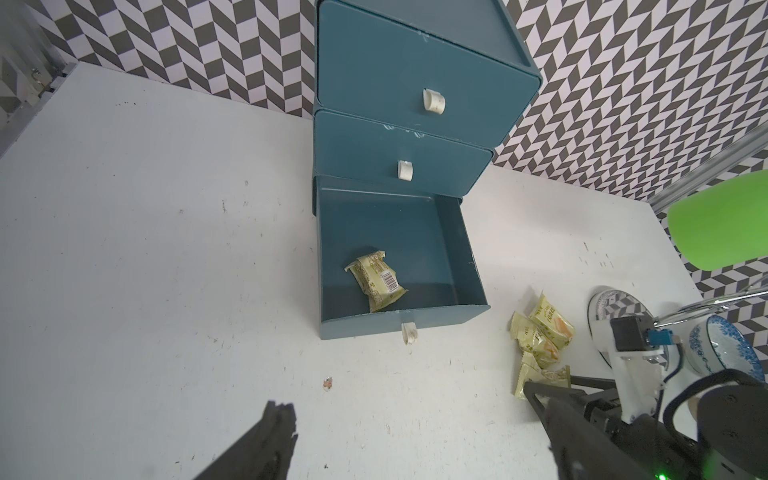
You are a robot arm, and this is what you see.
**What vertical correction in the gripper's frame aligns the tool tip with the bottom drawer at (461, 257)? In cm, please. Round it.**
8 cm down.

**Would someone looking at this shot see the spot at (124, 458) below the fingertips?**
Yes.

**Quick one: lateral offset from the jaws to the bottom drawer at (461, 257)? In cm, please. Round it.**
8 cm to the right.

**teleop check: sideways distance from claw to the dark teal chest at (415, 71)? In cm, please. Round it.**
1 cm to the right.

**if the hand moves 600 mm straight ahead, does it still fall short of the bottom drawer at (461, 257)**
No.

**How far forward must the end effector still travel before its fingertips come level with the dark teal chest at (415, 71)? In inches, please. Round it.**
Approximately 8 in.

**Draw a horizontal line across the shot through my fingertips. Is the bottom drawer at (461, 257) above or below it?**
Above.

